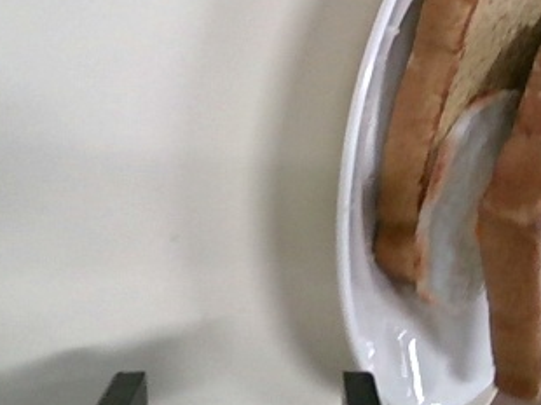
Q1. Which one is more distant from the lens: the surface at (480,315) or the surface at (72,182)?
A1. the surface at (480,315)

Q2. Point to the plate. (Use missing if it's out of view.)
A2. (397,362)

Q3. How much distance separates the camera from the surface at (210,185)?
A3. 19.8 centimeters

